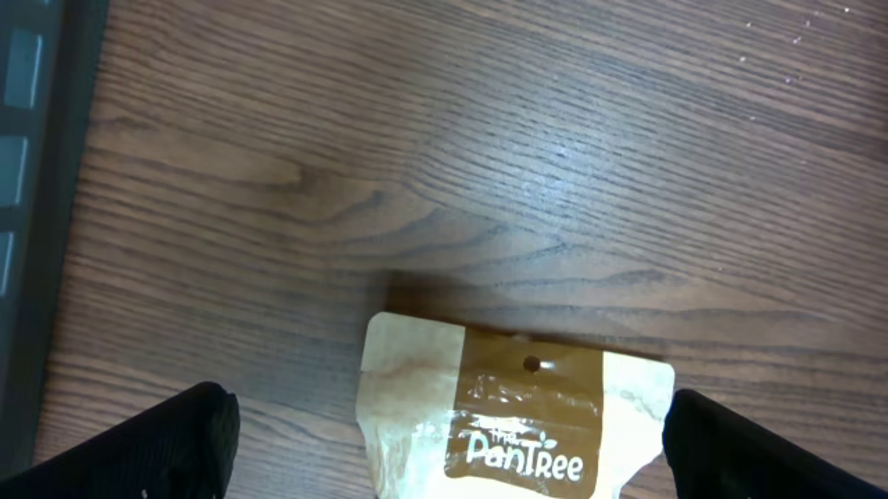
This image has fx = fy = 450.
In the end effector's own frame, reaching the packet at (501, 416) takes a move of 2.4 cm to the right, 7.9 cm down and 7.3 cm forward.
